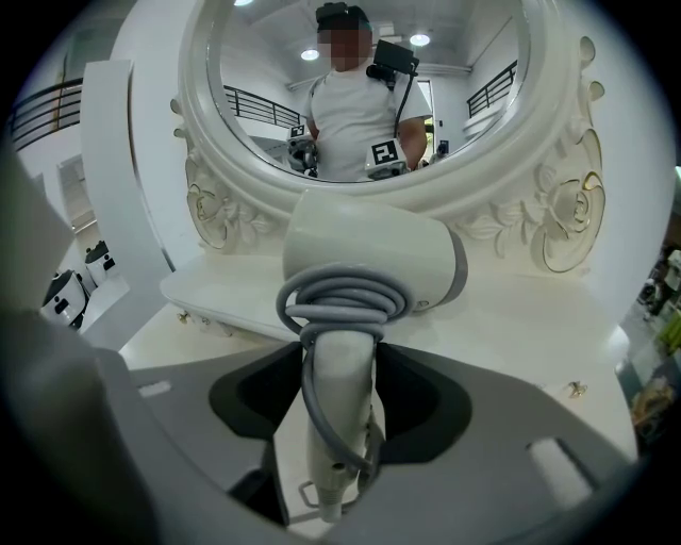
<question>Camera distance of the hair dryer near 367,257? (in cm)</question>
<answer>About 8.9 centimeters</answer>
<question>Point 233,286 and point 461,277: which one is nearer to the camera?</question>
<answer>Point 461,277</answer>
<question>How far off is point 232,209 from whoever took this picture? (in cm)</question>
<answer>About 22.0 centimeters</answer>
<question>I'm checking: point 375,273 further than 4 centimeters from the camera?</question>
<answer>Yep</answer>
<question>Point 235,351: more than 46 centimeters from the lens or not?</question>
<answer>Nope</answer>
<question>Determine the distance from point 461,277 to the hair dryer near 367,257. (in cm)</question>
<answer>About 7.1 centimeters</answer>
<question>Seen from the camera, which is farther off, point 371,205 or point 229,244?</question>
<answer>Point 229,244</answer>
